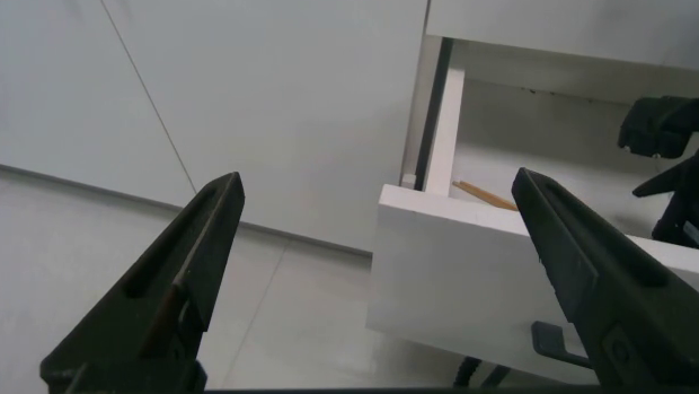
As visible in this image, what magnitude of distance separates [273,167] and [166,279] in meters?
0.45

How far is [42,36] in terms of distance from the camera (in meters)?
0.46

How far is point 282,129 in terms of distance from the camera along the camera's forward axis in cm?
46.2

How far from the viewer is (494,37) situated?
1.065 ft

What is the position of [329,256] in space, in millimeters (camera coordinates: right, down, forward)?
(-43, 123, 751)

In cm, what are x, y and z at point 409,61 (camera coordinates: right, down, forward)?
(5.8, -13.2, 35.5)

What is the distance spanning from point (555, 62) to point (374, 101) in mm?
318

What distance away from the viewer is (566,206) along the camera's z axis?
10.3 cm

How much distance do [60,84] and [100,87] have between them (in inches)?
2.88

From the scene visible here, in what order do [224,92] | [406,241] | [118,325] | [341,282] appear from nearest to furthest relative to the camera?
1. [118,325]
2. [406,241]
3. [224,92]
4. [341,282]

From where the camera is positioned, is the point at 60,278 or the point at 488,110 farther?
the point at 60,278

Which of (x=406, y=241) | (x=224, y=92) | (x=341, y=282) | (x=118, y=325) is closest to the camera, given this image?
(x=118, y=325)

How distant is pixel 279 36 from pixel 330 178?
20.0cm

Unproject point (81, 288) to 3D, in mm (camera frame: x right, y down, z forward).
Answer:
(-528, 180, 707)

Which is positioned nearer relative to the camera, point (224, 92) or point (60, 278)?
point (224, 92)

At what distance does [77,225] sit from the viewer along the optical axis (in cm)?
79.4

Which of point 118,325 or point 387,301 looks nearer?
point 118,325

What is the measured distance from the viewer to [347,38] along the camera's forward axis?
353mm

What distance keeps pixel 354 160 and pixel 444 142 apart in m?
0.22

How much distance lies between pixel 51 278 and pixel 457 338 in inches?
31.33

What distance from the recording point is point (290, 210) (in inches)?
23.05

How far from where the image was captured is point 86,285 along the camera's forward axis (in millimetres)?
710

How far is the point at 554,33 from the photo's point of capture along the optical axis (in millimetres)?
308
